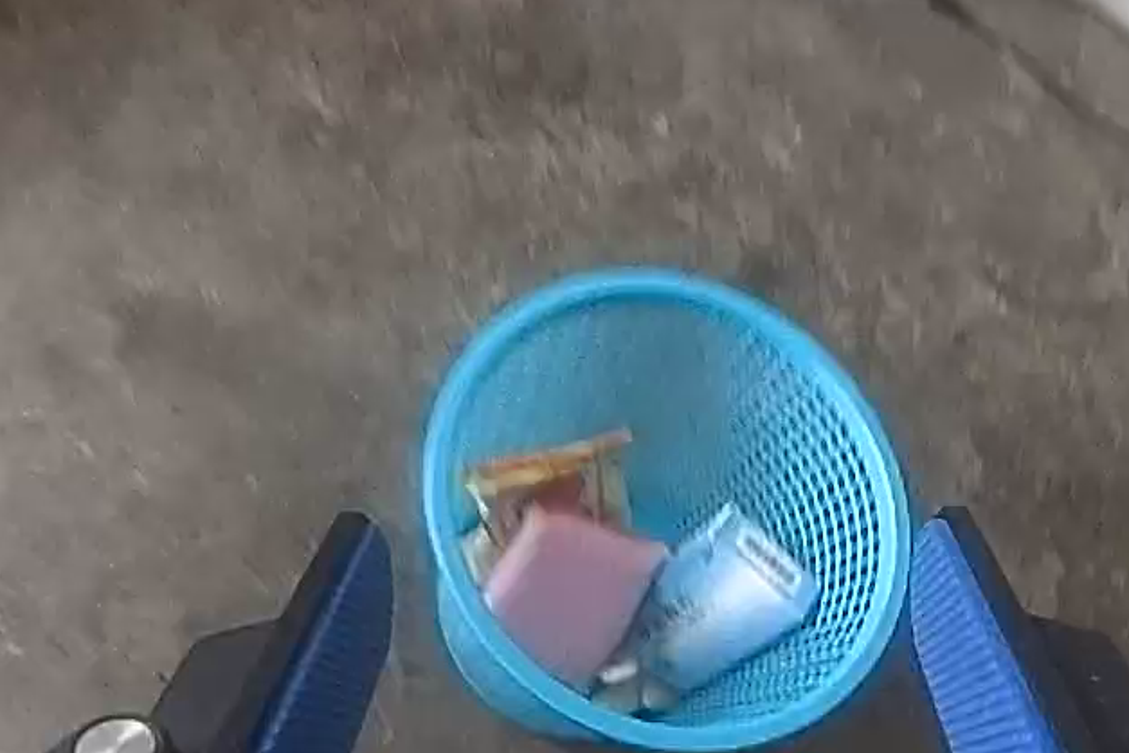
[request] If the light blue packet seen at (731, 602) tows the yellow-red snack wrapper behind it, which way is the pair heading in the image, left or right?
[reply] Right
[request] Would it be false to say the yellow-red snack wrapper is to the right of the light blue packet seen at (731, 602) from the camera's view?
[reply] Yes
